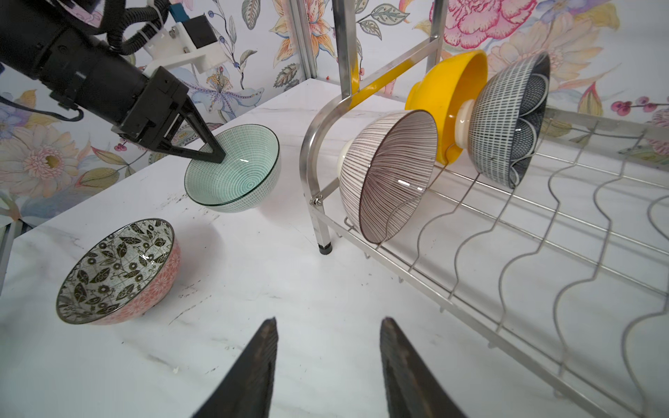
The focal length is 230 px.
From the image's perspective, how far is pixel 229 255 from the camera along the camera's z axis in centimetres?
30.8

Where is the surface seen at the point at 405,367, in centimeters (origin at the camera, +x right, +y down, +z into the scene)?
(2.3, 4.6, 6.7)

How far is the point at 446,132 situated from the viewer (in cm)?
24.6

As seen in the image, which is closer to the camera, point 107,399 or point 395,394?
point 395,394

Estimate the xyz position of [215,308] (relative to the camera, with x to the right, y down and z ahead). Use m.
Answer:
(-0.124, 0.116, 0.263)

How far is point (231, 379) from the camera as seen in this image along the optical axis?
0.064m

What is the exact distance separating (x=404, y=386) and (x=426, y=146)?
0.663 ft

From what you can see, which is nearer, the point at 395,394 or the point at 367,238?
the point at 395,394

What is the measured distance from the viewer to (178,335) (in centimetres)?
25.0

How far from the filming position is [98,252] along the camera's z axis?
0.280 metres

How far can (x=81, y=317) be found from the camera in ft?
0.742

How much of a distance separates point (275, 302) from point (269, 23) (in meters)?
0.649

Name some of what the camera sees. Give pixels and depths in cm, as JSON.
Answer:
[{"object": "dish rack", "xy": [345, 44], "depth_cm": 18.4}]

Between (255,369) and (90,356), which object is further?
(90,356)

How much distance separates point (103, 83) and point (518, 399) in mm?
410

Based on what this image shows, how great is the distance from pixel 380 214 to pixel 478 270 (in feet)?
0.380

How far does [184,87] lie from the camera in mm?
232

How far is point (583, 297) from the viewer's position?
0.209m
